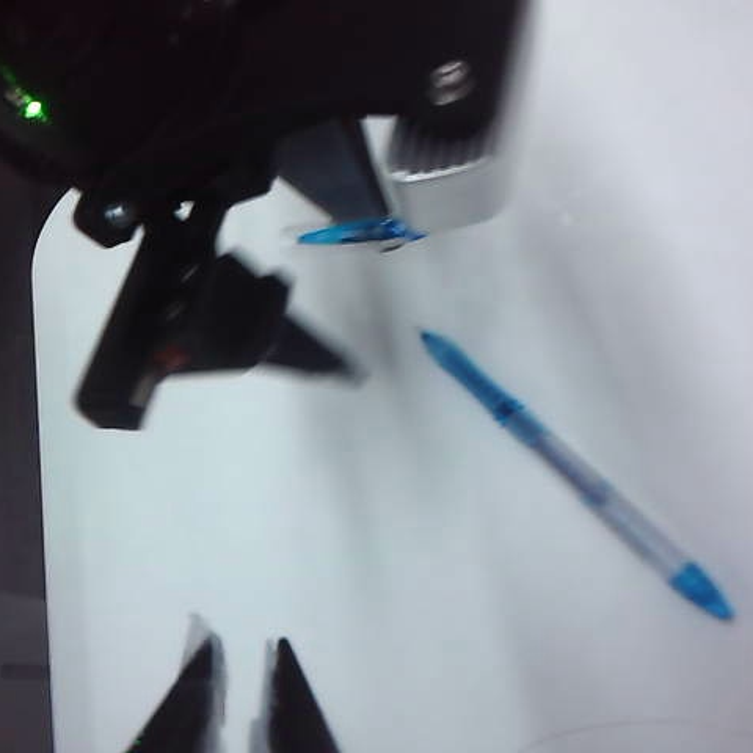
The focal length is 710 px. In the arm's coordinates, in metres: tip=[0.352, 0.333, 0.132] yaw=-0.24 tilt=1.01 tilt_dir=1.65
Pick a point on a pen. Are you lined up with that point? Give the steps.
Pen: at (603, 501)
Where the gripper would land if it went straight down: (509, 665)
Error right in the image ~ 0.036 m
Error up in the image ~ 0.051 m
Image right, in the arm's axes = (cos(yaw), sin(yaw)) = (cos(-0.24), sin(-0.24)) = (0.971, -0.238)
Image up, in the arm's axes = (-sin(yaw), cos(yaw)) = (0.238, 0.971)
Move = error right * image right + error up * image up = 0.036 * (0.971, -0.238) + 0.051 * (0.238, 0.971) = (0.047, 0.041) m
Goal = tip + move = (0.352, 0.333) + (0.047, 0.041) = (0.399, 0.374) m
Distance to move = sqrt(0.047**2 + 0.041**2) = 0.062 m
Lined up (within 0.02 m)? 0.062 >= 0.02, so no
